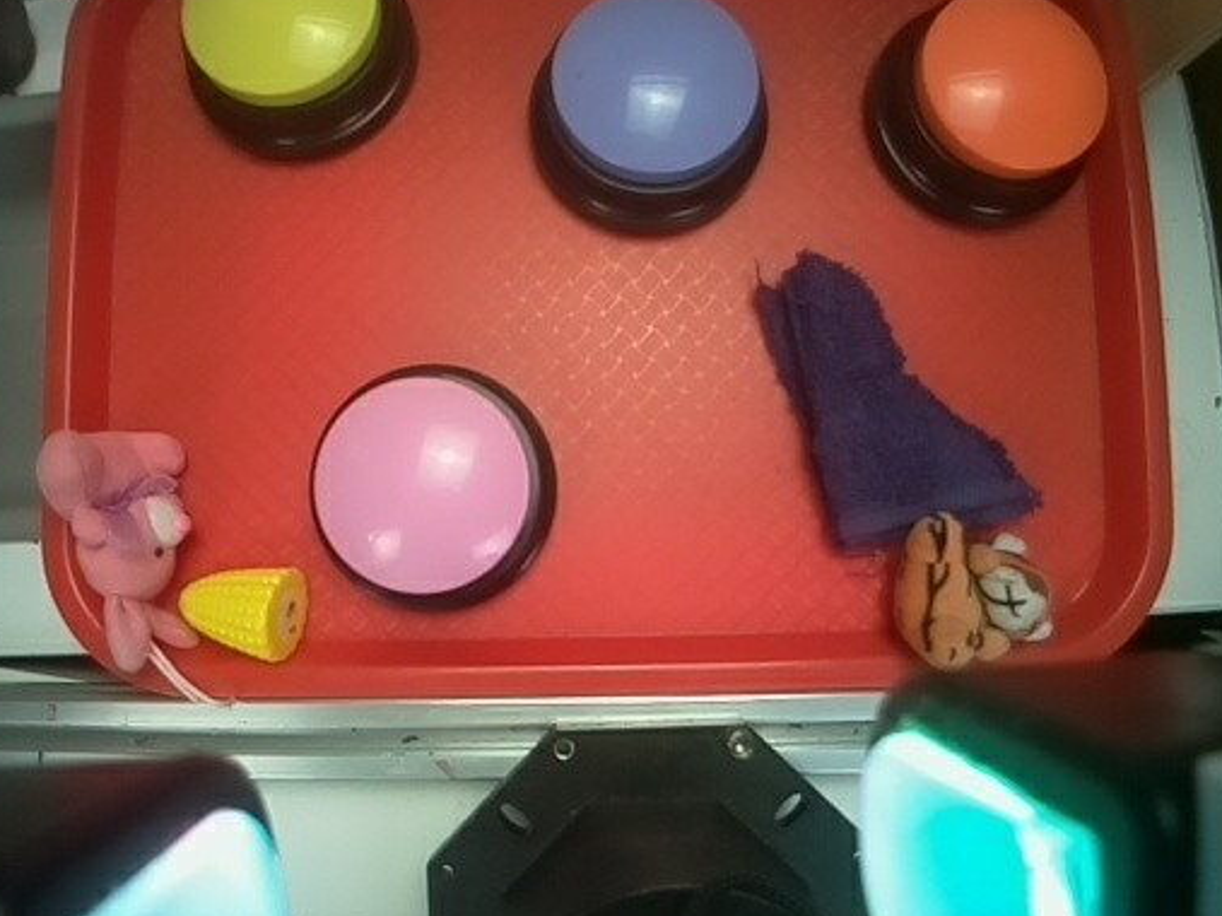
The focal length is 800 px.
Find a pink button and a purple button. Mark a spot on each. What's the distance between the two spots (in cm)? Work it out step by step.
Pink button: at (430, 480), depth ≈ 26.2 cm
Purple button: at (649, 90), depth ≈ 26.6 cm
Gap in the image plane ≈ 15.2 cm
Depth gap = 26.6 - 26.2 = 0.4 cm
Total distance = sqrt(gap in the image plane^2 + depth gap^2) = sqrt(15.2^2 + 0.4^2) = 15.2 cm
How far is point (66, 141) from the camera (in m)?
0.287
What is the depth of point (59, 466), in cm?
25.8
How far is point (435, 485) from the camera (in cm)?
26.2
